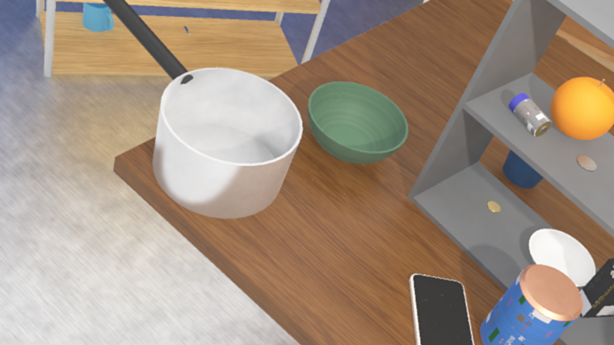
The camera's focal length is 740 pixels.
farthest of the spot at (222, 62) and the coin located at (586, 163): The spot at (222, 62).
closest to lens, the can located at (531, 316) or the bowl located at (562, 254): The can.
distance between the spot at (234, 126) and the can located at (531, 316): 45.1 centimetres.
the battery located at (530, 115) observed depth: 86.2 centimetres.
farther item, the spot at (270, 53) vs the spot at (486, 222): The spot at (270, 53).
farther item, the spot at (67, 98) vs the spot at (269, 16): The spot at (269, 16).
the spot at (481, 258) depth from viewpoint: 95.0 centimetres.
